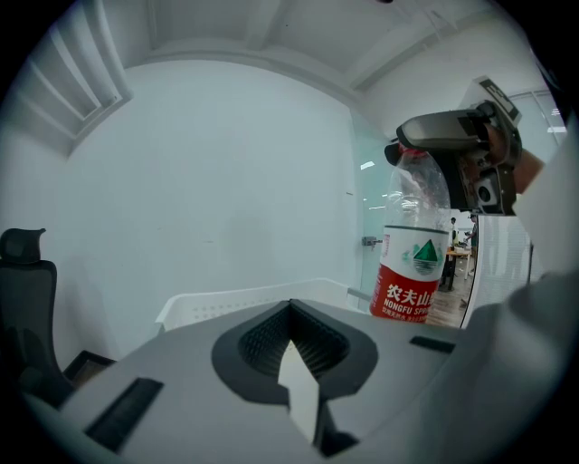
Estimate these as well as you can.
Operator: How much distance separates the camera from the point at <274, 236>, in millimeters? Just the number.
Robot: 816
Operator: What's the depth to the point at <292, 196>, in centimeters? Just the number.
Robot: 86.7
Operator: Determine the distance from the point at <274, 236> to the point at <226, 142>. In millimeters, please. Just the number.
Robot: 639
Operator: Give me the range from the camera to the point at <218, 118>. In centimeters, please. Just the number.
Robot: 64.5
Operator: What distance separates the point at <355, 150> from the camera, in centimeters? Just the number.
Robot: 113.3
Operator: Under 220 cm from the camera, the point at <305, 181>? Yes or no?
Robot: yes
